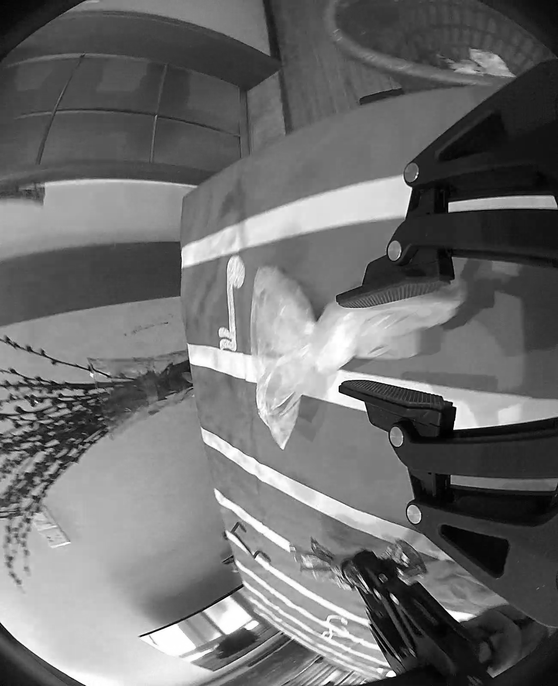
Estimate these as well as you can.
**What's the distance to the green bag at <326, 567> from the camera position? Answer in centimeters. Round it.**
It's roughly 17 centimeters from the lens.

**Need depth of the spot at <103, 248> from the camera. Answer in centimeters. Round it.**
I'd say 53 centimeters.

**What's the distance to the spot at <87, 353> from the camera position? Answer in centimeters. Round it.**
It's roughly 55 centimeters from the lens.

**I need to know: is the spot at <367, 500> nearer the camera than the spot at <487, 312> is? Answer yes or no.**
no

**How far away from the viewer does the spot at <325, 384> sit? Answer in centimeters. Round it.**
20 centimeters, roughly.

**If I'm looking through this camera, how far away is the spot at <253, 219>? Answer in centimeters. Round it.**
The camera is 23 centimeters from the spot at <253, 219>.

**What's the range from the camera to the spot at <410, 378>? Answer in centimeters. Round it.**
Depth: 15 centimeters.

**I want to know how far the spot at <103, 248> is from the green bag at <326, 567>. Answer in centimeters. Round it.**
I'd say 76 centimeters.

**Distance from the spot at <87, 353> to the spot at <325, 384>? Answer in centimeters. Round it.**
They're about 63 centimeters apart.

